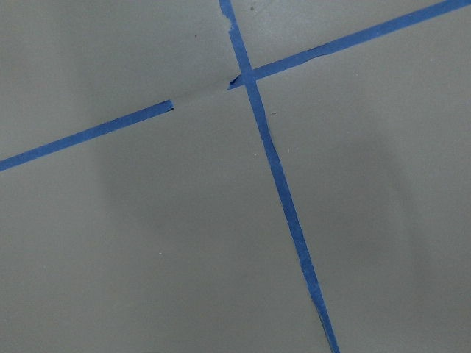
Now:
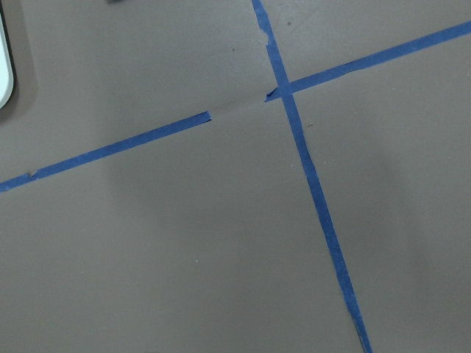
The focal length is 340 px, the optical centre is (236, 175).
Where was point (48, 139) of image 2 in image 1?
[8, 130]
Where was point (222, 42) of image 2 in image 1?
[184, 28]
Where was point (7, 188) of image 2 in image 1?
out of view
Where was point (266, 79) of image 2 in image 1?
[228, 66]
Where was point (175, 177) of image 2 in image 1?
[138, 168]
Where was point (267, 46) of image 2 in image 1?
[230, 32]
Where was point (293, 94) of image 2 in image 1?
[256, 81]
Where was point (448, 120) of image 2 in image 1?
[411, 107]
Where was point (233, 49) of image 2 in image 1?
[195, 35]
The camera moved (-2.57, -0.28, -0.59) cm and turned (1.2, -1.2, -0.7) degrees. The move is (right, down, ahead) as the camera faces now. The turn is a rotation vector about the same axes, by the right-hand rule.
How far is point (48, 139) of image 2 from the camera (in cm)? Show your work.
In image 1: (8, 130)
Lens distortion: small
Corrected for the turn = (8, 130) rotated by (-1.2, 1.2, 0.7) degrees = (19, 135)
Shift in x = 19 - 48 = -29 px
Pixels from centre = 19 - 236 = -217 px
Depth = (focal length * move right - pixels from centre * move ahead) / shift = (340 * (-2.57) - (-217) * (-0.59)) / (-29) = (-873.8 - 128.03) / (-29) = -1001.83 / (-29) = 34.5 cm
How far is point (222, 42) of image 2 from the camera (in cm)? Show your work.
In image 1: (184, 28)
Lens distortion: small
Corrected for the turn = (184, 28) rotated by (-1.2, 1.2, 0.7) degrees = (193, 36)
Shift in x = 193 - 222 = -29 px
Pixels from centre = 193 - 236 = -43 px
Depth = (focal length * move right - pixels from centre * move ahead) / shift = (340 * (-2.57) - (-43) * (-0.59)) / (-29) = (-873.8 - 25.37) / (-29) = -899.17 / (-29) = 31.0 cm
